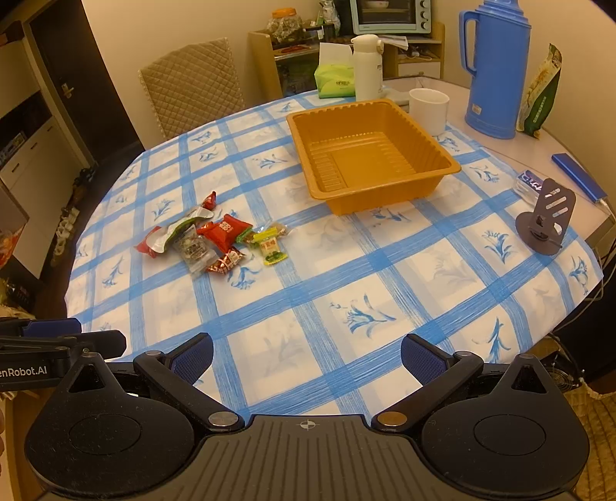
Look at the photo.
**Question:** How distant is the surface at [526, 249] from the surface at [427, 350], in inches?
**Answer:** ~13.8 in

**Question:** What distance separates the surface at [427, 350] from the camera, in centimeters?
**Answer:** 10.6 cm or so.

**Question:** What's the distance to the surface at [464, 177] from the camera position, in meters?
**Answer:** The surface at [464, 177] sits about 0.426 m away.

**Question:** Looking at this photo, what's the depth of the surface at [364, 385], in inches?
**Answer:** Depth: 10.6 in.

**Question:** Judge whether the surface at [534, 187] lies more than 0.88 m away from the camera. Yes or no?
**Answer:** no

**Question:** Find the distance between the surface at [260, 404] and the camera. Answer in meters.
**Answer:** 0.271 m, roughly.

